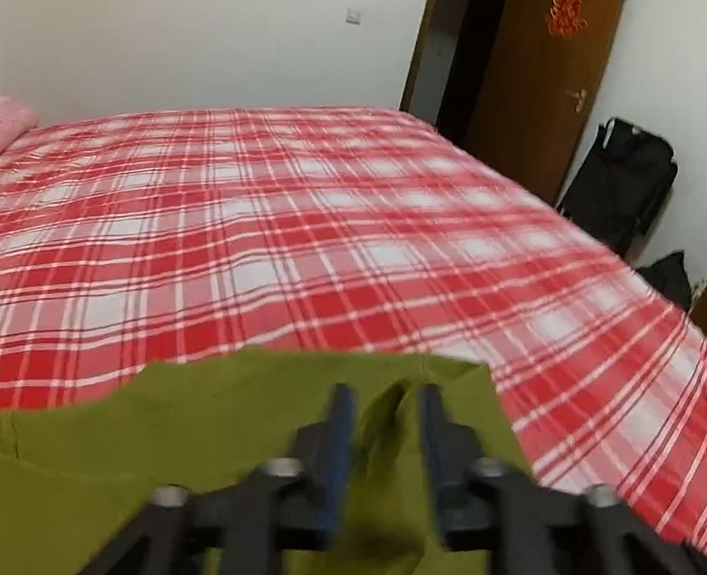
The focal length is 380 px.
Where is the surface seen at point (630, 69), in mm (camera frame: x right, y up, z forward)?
(1595, 1323, 1496)

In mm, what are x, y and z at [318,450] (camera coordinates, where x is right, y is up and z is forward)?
(-9, -38, 83)

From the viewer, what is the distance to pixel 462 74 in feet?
11.653

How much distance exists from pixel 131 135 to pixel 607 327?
1.046 meters

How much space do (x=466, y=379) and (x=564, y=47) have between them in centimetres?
254.6

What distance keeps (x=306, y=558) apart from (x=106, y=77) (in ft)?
6.492

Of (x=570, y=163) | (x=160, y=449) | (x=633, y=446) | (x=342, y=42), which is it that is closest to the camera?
(x=160, y=449)

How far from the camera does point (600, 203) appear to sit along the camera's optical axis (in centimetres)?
176.5

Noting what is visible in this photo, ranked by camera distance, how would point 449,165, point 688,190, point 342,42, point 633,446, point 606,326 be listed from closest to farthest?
point 633,446, point 606,326, point 449,165, point 688,190, point 342,42

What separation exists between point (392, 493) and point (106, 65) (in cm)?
197.8

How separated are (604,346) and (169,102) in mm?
1967

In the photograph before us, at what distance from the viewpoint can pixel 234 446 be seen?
228 mm

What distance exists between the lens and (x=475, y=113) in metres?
2.654

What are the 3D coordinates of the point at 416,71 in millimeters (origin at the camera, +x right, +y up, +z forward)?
(381, 1394, 2125)

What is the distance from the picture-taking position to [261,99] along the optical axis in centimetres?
179.9

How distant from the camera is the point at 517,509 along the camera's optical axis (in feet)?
0.191

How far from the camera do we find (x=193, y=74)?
5.026 ft

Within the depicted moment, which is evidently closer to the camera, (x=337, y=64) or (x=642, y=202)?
(x=642, y=202)

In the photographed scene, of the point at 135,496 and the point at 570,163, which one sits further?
the point at 570,163

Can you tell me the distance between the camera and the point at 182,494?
0.066m

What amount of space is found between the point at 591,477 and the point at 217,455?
293 millimetres

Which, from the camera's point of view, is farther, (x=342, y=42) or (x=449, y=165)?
(x=342, y=42)

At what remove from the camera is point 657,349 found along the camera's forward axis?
15.36 inches
